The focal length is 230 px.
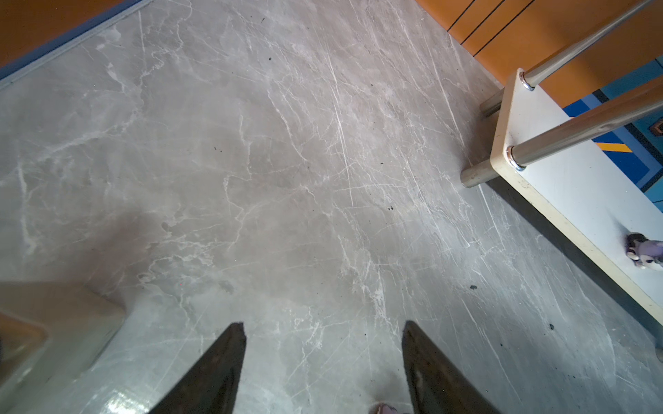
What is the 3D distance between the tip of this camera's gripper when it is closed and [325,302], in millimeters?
122

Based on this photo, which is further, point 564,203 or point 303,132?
point 564,203

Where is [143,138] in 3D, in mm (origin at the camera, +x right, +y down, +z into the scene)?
(-150, -50, 194)

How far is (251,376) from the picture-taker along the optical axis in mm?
175

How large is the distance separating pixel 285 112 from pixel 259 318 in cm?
19.1

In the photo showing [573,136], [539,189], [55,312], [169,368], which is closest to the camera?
[55,312]

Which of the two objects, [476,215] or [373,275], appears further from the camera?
[476,215]

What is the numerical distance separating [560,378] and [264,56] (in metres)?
0.515

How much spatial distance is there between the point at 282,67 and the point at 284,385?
0.963 feet

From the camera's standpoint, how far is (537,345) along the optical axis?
292 millimetres

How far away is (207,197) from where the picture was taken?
19.9 cm

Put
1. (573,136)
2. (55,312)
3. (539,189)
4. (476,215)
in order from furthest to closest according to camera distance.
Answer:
1. (476,215)
2. (539,189)
3. (573,136)
4. (55,312)

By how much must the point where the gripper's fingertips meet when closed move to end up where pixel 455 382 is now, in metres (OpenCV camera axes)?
(0.037, -0.005, -0.031)

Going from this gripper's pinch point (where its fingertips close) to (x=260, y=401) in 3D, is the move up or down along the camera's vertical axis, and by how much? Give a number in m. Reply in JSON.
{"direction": "down", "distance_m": 0.088}

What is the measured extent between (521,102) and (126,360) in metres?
0.494

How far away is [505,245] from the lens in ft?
1.060

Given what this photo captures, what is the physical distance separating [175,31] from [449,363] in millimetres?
321

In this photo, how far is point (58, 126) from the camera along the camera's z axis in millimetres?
175

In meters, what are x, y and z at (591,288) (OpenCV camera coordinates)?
(0.427, 0.129, 0.369)

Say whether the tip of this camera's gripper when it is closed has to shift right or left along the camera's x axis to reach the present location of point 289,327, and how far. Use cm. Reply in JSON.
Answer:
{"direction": "left", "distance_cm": 2.7}

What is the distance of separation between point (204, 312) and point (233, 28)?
272mm

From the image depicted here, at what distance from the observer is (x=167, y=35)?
0.228 meters

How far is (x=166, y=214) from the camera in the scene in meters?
0.185

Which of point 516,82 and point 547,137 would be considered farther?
point 516,82

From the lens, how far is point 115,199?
17.5 centimetres

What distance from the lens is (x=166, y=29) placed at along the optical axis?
0.753ft

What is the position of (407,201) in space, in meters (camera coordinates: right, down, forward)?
(0.101, -0.001, 0.280)
